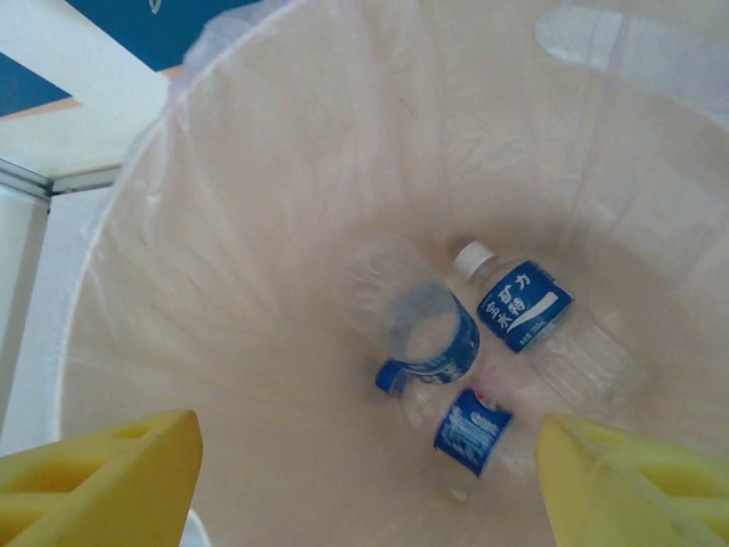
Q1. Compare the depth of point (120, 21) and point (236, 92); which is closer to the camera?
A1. point (236, 92)

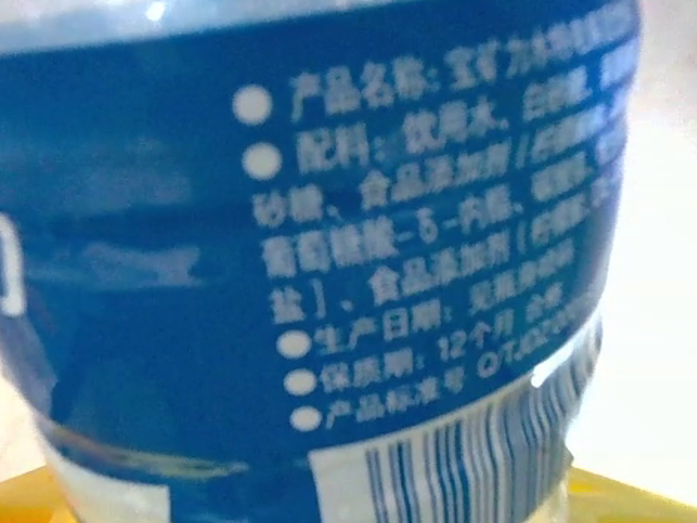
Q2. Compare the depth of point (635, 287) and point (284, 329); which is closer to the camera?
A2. point (284, 329)

